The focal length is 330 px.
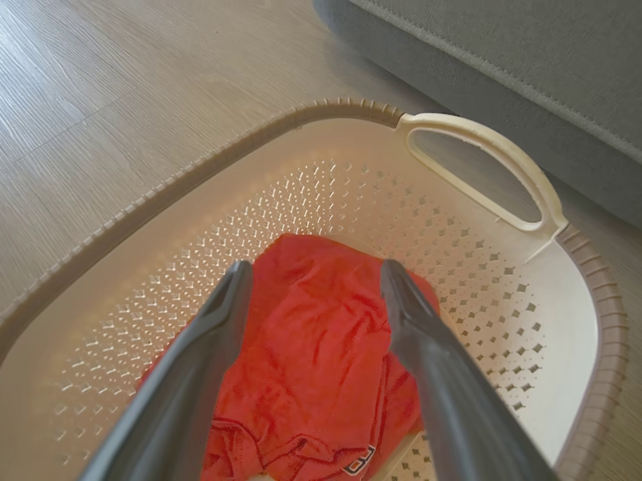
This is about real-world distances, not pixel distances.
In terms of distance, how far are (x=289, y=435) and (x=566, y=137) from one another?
326 millimetres

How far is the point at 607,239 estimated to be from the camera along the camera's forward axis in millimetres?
362

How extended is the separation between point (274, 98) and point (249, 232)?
279 mm

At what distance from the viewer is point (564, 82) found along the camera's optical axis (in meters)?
0.24

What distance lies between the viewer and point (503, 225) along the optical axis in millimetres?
189

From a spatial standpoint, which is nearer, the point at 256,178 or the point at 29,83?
the point at 256,178

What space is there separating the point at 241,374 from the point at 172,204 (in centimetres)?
14.7

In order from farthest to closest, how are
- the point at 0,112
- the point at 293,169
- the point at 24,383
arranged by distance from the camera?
1. the point at 0,112
2. the point at 293,169
3. the point at 24,383

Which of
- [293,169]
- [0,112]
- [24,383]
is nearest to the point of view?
[24,383]

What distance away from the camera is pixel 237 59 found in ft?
1.58

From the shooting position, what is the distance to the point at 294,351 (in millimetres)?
257

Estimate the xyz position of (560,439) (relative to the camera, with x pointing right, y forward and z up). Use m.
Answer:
(0.112, 0.149, -0.094)

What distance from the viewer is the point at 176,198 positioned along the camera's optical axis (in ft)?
0.61

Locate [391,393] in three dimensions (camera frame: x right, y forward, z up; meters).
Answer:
(0.051, 0.240, -0.112)

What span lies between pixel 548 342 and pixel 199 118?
0.43 metres

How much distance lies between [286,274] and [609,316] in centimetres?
20.4

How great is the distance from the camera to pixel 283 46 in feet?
1.64

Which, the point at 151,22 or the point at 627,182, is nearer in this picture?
the point at 627,182

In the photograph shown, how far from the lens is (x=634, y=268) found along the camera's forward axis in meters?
0.35

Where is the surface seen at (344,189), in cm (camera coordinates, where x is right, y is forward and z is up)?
(1.8, 25.0, 3.9)

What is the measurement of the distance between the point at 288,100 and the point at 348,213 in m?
0.25

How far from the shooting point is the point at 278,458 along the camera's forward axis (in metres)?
0.24
